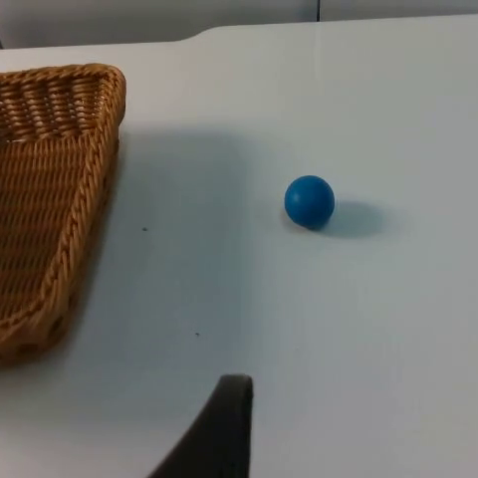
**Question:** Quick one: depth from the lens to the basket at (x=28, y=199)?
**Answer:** 54.0 centimetres from the camera.

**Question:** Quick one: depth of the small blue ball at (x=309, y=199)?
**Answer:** 48.9 centimetres from the camera.

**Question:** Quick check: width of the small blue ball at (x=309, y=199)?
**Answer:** I'd say 4.2 centimetres.

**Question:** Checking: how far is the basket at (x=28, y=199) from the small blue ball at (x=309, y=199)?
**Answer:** Just about 25.1 centimetres.

